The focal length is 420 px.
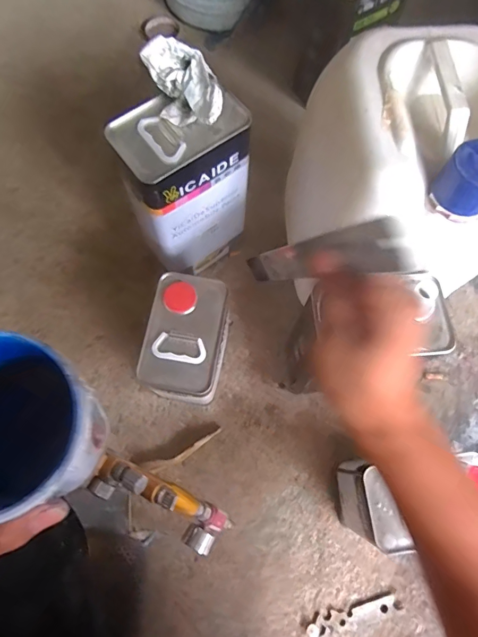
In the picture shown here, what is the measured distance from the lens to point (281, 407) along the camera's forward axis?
2.431 ft

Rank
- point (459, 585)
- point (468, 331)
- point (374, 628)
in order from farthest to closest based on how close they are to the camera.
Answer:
point (468, 331)
point (374, 628)
point (459, 585)

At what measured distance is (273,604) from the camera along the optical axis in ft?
2.131

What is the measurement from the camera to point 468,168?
421mm

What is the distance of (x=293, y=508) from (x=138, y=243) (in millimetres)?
566

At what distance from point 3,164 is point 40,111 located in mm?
143

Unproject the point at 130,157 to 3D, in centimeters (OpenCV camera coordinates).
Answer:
(-13.2, -19.7, 51.6)

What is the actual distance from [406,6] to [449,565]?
93.7cm

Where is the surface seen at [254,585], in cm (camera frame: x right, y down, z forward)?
(2.4, 41.6, 65.9)

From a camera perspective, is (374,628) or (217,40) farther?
(217,40)

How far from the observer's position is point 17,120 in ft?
2.925

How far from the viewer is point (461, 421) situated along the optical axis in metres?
0.743

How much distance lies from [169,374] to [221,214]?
0.874 ft

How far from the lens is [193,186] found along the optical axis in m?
0.560

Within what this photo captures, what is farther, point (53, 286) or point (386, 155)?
point (53, 286)

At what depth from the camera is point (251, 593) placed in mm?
656

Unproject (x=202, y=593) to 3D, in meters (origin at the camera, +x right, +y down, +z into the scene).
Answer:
(-0.058, 0.429, 0.660)

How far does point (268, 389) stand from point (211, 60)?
2.459 ft

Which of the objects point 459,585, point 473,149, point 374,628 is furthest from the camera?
point 374,628

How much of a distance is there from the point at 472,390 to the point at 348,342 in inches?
24.23

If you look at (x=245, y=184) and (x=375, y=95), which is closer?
(x=375, y=95)

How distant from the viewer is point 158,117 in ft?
1.743

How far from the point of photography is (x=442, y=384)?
0.745 m
